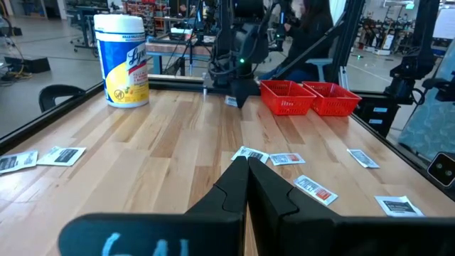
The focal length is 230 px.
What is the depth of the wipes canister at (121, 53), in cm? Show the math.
Physical size ≈ 21.0 cm
Edge pixels: (118, 15), (126, 107)
Size in pixels = sqrt((126 - 118)^2 + (107 - 15)^2) = 92 px
Distance from the camera = focal length * physical size / size in pixels = 230 * 21.0 / 92 = 52.5 cm
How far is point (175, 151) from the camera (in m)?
0.43
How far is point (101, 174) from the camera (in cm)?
35.5
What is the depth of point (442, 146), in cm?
220.3
